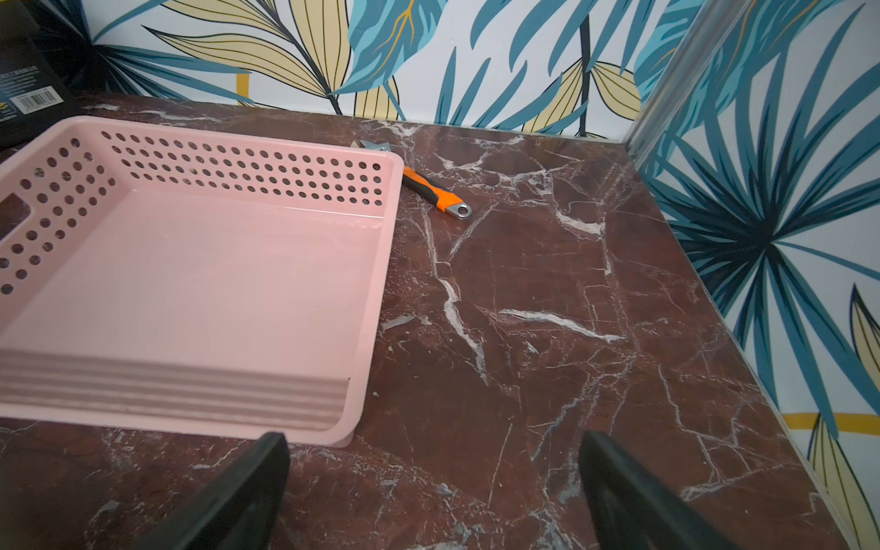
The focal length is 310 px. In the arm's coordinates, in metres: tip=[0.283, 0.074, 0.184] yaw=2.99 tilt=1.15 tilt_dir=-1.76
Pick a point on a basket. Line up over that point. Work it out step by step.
Basket: pixel (390, 191)
Going straight down, the gripper lands at: (413, 501)
Gap right in the picture: about -0.034 m
Gap up in the picture: about 0.217 m
Picture right, in the arm's axes = (cos(yaw), sin(yaw)) = (cos(2.99), sin(2.99)) = (-0.989, 0.151)
Picture up, in the arm's axes = (-sin(yaw), cos(yaw)) = (-0.151, -0.989)
Move = gap right * picture right + gap up * picture up = -0.034 * (-0.989, 0.151) + 0.217 * (-0.151, -0.989) = (0.001, -0.220) m
Target = tip + move = (0.283, 0.074) + (0.001, -0.220) = (0.284, -0.146) m
Length of the move = sqrt(0.001^2 + (-0.220)^2) = 0.220 m
Lined up before the move (within 0.02 m)? 0.220 >= 0.02, so no
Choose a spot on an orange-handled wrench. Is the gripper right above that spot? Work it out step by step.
Orange-handled wrench: pixel (436, 195)
Going straight down, the gripper lands at: (413, 501)
Gap right in the picture: about 0.016 m
Gap up in the picture: about 0.299 m
Picture right, in the arm's axes = (cos(yaw), sin(yaw)) = (cos(2.99), sin(2.99)) = (-0.989, 0.151)
Picture up, in the arm's axes = (-sin(yaw), cos(yaw)) = (-0.151, -0.989)
Move = gap right * picture right + gap up * picture up = 0.016 * (-0.989, 0.151) + 0.299 * (-0.151, -0.989) = (-0.061, -0.293) m
Target = tip + move = (0.283, 0.074) + (-0.061, -0.293) = (0.222, -0.219) m
Length of the move = sqrt((-0.061)^2 + (-0.293)^2) = 0.299 m
Lined up (within 0.02 m)? 0.299 >= 0.02, so no
